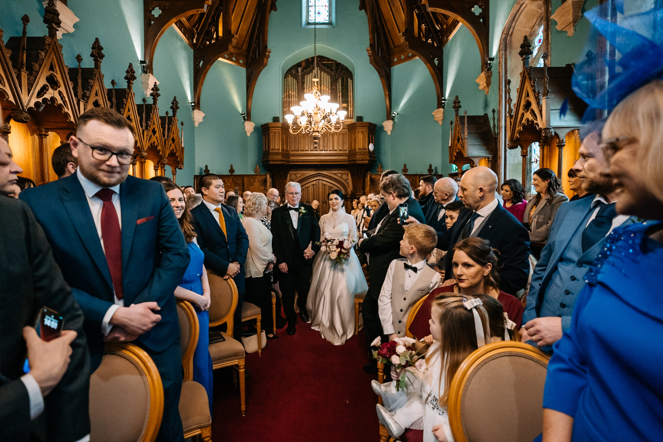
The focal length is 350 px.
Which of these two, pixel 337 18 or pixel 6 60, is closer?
pixel 6 60

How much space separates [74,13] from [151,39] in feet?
8.22

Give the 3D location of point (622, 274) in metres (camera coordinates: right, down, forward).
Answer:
(0.58, 0.11, 0.71)

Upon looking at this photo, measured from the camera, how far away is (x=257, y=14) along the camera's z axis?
1176cm

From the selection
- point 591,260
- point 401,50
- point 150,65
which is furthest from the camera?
point 401,50

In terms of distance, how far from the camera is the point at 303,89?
43.3ft

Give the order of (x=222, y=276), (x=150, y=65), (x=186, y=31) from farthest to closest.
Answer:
1. (x=186, y=31)
2. (x=150, y=65)
3. (x=222, y=276)

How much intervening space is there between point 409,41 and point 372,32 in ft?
5.76

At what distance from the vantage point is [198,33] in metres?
10.6

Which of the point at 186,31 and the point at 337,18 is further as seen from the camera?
the point at 337,18

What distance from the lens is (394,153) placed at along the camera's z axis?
40.8 feet

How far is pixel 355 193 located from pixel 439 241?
30.3ft

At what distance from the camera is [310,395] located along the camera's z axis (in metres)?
2.99

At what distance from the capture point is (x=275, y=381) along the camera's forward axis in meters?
3.20

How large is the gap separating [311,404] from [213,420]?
0.75 m

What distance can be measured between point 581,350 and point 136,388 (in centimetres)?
144

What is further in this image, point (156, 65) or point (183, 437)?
point (156, 65)

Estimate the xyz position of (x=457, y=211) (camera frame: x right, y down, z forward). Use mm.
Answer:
(1207, -90, 3400)

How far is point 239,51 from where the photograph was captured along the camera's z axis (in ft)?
39.4

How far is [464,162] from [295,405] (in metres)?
6.86

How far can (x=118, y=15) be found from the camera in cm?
664

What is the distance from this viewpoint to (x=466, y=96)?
359 inches

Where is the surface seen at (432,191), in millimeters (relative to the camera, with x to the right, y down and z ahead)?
(1473, -424, 5168)
